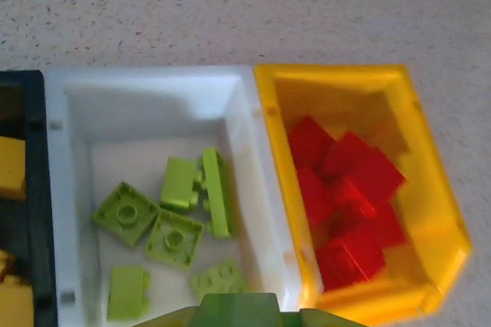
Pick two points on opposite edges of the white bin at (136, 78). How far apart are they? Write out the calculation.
True span ~ 11.8 cm
Edges: (52, 209), (279, 194)
Span in the image = sqrt((279 - 52)**2 + (209 - 194)**2) = 227 px
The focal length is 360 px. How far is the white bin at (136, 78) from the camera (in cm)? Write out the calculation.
Distance from the camera = focal length * true span / span in the image = 360 * 11.8 / 227 = 18.7 cm
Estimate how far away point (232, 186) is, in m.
0.257
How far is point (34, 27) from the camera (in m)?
0.284
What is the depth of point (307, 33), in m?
0.351
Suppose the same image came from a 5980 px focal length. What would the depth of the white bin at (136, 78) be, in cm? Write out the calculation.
Distance from the camera = focal length * true span / span in the image = 5980 * 11.8 / 227 = 310.9 cm
